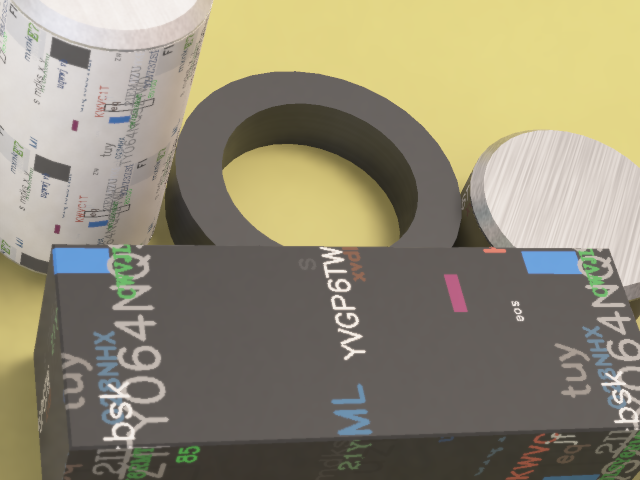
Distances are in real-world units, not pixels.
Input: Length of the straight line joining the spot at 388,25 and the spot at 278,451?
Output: approx. 27.2 cm
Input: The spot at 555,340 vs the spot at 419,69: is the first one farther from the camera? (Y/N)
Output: N
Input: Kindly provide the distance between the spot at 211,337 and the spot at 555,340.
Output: approx. 11.4 cm
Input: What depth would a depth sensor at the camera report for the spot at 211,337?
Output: approx. 42.4 cm
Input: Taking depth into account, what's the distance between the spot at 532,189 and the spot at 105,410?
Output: approx. 20.9 cm
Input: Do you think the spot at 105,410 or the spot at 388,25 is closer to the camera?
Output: the spot at 105,410
